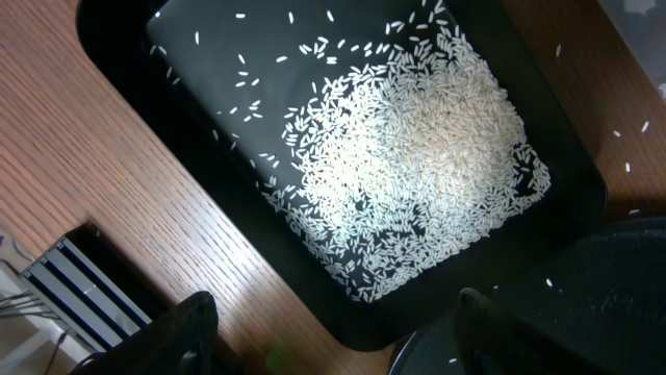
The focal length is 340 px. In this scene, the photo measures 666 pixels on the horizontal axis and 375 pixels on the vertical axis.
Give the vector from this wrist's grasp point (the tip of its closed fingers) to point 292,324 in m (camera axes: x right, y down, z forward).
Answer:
(-0.033, 0.075, 0.176)

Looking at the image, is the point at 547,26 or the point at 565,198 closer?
the point at 547,26

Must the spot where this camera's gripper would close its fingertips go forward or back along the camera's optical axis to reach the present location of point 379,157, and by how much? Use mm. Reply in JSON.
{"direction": "forward", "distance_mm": 132}

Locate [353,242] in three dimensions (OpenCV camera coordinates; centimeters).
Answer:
(1.4, 3.9, 24.7)

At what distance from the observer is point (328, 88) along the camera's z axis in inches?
8.54

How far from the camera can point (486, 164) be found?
224 mm

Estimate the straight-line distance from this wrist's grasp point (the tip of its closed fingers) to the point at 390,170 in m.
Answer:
0.147

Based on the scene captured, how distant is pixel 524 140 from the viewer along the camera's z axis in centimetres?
21.8

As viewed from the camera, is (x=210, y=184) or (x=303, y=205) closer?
(x=210, y=184)

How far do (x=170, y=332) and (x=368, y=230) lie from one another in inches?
7.12

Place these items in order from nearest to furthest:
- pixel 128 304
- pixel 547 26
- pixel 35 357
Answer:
pixel 547 26, pixel 128 304, pixel 35 357

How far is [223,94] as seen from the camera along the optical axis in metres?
0.223

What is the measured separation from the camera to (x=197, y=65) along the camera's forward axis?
0.218 m

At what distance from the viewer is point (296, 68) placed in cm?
21.5

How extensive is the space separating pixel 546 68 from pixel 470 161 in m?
0.072

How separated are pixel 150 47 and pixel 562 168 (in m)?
0.280

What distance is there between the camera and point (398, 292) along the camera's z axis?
0.255 meters

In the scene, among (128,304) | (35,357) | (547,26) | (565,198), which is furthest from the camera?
(35,357)

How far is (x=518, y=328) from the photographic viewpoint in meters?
0.068

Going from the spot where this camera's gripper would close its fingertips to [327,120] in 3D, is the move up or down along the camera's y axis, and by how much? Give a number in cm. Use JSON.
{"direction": "up", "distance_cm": 7.9}

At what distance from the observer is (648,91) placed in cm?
20.9

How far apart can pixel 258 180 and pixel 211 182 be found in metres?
0.035

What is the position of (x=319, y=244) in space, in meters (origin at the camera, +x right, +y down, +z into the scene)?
(-0.011, 0.041, 0.249)

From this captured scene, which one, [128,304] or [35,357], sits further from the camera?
[35,357]

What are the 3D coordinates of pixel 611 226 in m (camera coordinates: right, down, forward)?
(0.190, 0.026, 0.229)

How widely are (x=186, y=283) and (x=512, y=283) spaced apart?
0.815 ft

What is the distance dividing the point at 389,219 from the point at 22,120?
0.267 meters
